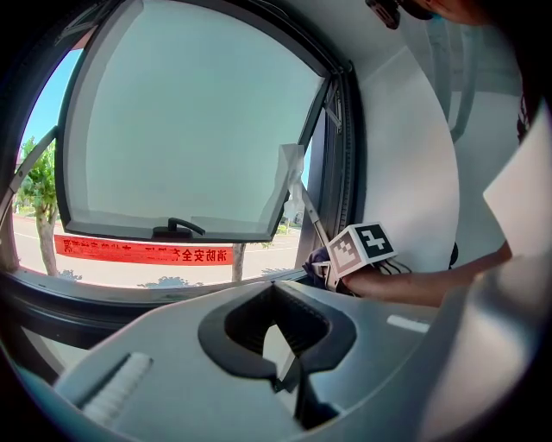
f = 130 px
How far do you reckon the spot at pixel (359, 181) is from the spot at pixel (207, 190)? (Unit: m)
0.462 meters
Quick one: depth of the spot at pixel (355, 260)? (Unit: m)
0.164 meters
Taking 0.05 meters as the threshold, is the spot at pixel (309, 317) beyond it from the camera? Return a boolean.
true
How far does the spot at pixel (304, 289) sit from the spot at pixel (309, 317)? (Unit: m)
0.023 meters
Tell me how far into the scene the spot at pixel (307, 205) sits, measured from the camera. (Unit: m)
0.449 meters
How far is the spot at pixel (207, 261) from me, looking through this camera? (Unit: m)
3.583 meters
